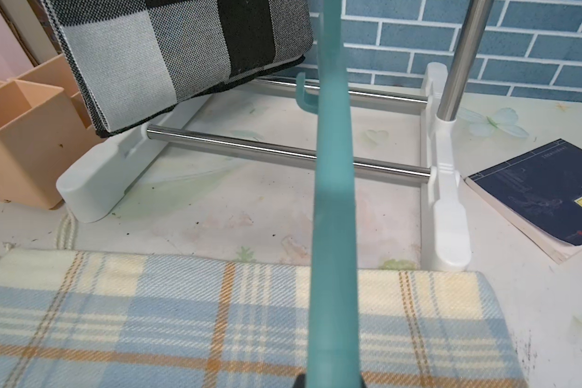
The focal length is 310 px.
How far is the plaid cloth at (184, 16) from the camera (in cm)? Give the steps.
Real size ≈ 26.5 cm
Opposite edges: (53, 26), (307, 7)
Size in pixels = √((307 - 53)² + (26 - 7)²) = 255 px
Distance = focal length × real size / size in pixels = 310 × 26.5 / 255 = 32.2 cm
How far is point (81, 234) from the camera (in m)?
0.322
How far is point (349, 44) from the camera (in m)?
0.556
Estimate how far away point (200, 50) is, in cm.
34.4
